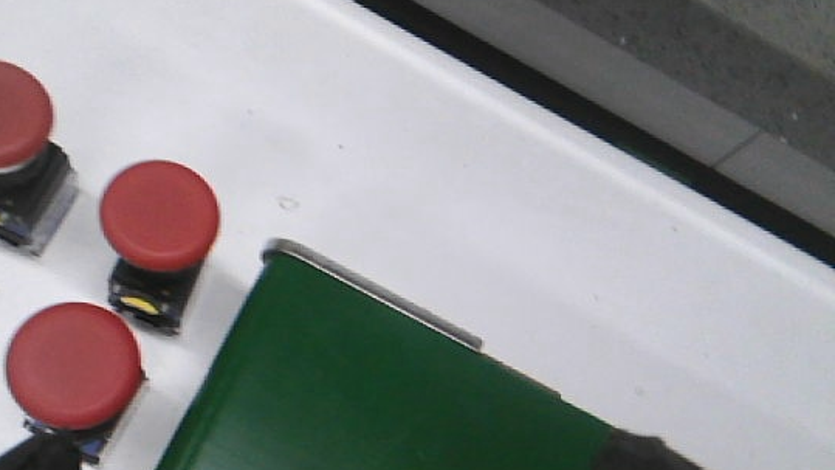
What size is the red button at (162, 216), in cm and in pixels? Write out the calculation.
Real size ≈ 3.7 cm
Endpoints: (101, 216), (219, 216)
Size in pixels = 219 - 101 = 118 px
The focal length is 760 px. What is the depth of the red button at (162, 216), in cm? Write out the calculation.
Distance from the camera = focal length · real size / size in pixels = 760 · 3.7 / 118 = 23.8 cm
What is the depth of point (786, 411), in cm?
36.1
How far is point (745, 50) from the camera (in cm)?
30.7
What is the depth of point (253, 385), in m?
0.24
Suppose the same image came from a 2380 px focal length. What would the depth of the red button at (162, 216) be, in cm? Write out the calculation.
Distance from the camera = focal length · real size / size in pixels = 2380 · 3.7 / 118 = 74.6 cm
